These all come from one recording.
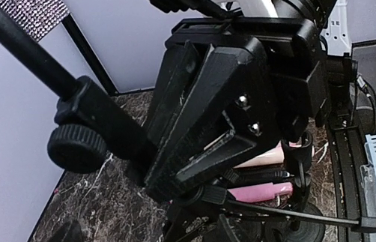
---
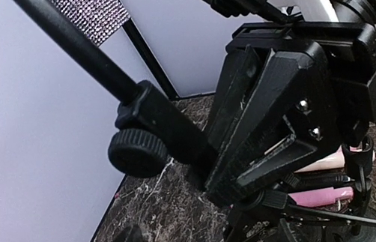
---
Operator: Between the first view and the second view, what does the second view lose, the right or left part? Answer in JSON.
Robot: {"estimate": "right"}
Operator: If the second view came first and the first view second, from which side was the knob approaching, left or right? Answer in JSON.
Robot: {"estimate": "right"}
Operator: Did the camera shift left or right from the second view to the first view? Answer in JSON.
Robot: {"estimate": "right"}
